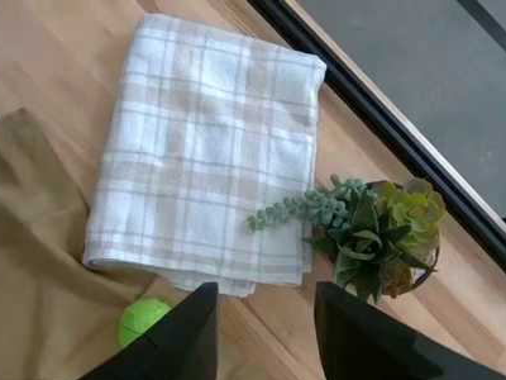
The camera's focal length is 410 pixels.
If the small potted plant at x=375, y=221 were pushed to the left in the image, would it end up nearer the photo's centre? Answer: yes
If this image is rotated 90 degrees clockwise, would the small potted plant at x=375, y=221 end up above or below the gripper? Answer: below
